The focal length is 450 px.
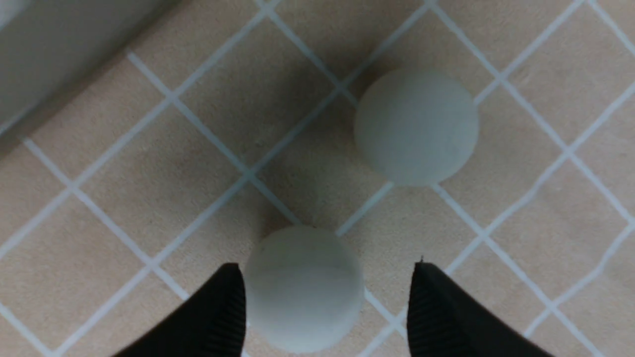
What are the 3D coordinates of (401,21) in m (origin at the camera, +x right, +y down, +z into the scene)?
(0.031, -0.061, 0.169)

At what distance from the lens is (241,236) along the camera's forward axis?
163 millimetres

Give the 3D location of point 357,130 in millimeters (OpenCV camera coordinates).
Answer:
(12, -17, 144)

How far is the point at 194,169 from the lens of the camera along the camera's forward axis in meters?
0.161

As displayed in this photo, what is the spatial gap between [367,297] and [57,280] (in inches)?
4.33

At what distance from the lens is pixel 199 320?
0.086m

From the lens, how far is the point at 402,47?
169 mm

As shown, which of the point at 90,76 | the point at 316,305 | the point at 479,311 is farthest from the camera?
the point at 90,76

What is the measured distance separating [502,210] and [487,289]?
3.1 centimetres

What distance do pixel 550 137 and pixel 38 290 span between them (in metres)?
0.196

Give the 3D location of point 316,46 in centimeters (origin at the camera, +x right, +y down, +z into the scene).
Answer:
(-0.1, -5.1, 16.6)

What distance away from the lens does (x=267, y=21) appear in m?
0.164

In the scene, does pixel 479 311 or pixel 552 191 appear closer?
pixel 479 311

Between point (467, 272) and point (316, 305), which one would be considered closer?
point (316, 305)

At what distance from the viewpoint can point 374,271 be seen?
0.168 m

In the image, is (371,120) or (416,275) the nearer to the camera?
(416,275)

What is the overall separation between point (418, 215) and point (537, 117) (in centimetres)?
6.0

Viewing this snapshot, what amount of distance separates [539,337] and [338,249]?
9.6 cm

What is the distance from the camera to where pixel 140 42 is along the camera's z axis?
0.520 ft

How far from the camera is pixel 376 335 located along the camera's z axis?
0.553 ft

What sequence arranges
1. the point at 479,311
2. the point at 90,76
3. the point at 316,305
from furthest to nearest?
the point at 90,76 → the point at 316,305 → the point at 479,311

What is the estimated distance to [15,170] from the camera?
15.5cm

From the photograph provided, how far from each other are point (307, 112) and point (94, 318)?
0.105 metres
